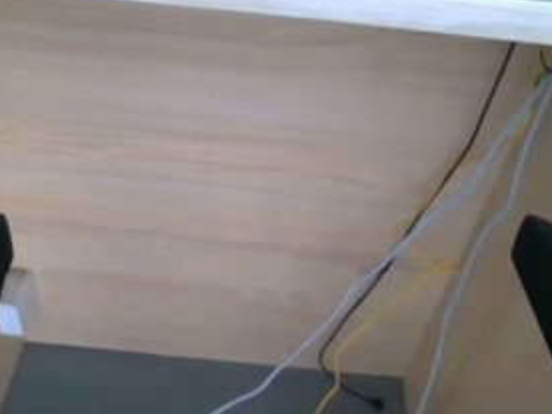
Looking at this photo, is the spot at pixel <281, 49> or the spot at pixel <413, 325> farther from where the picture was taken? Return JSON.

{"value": "spot at pixel <413, 325>"}

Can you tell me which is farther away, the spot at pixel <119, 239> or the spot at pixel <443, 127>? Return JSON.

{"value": "spot at pixel <119, 239>"}

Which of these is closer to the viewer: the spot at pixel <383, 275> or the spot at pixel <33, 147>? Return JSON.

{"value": "spot at pixel <33, 147>"}

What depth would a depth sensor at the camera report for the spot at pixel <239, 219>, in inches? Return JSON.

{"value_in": 40.7}

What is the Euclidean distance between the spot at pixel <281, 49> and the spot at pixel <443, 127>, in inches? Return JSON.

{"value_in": 9.6}

